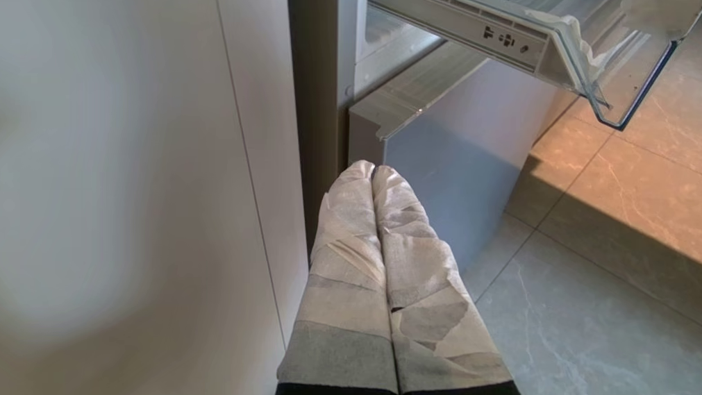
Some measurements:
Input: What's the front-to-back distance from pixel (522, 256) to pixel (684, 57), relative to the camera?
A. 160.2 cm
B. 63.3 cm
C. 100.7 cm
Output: B
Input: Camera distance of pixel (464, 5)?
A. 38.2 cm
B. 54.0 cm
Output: A
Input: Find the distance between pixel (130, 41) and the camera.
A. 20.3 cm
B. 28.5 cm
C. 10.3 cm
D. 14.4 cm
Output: B
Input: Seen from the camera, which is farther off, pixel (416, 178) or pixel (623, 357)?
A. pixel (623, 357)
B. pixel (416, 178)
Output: A
